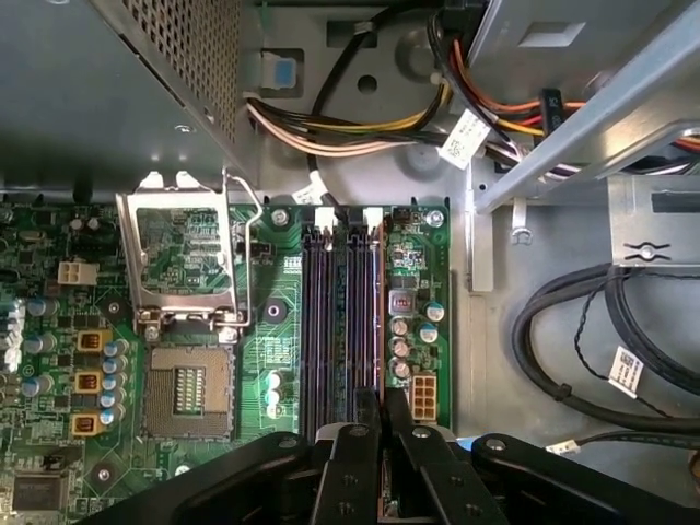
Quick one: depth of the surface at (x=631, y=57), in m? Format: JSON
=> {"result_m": 0.162}
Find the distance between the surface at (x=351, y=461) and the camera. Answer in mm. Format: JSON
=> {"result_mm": 96}
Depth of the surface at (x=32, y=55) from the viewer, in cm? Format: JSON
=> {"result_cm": 9.8}
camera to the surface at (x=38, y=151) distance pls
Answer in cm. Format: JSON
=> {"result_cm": 16.3}
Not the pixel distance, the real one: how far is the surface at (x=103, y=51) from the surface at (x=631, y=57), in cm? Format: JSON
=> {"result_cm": 17.7}
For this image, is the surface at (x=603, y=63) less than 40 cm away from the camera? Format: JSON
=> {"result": true}
